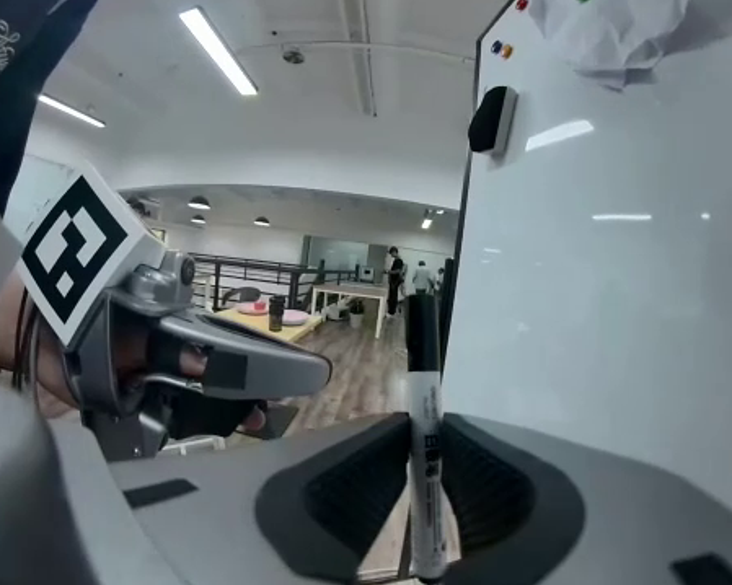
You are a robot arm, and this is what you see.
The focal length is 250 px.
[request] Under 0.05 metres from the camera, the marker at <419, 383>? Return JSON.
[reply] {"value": false}
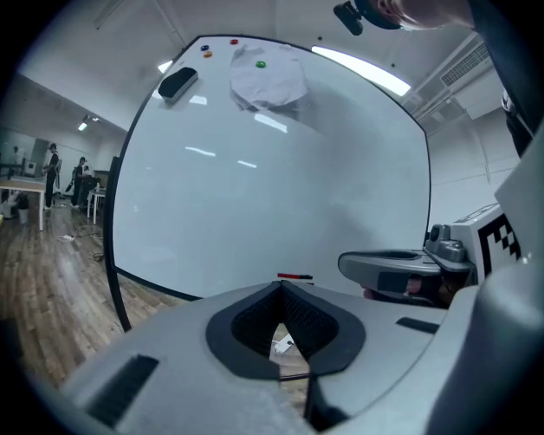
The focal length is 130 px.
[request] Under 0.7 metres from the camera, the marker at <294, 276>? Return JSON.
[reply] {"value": true}
